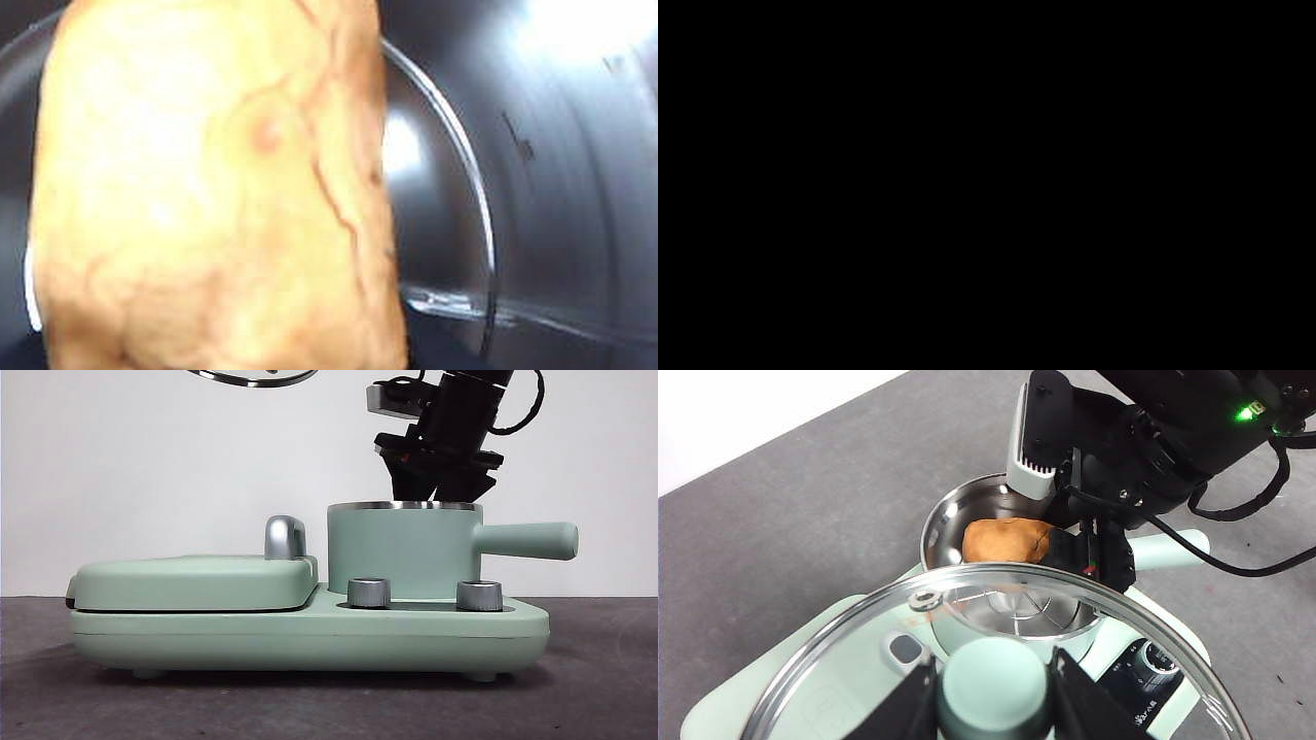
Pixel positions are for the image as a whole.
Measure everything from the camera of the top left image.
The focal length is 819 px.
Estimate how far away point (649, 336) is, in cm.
11.5
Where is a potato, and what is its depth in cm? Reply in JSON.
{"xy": [218, 243], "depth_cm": 8.8}
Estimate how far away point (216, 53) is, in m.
0.095
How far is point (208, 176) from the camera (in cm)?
8.9
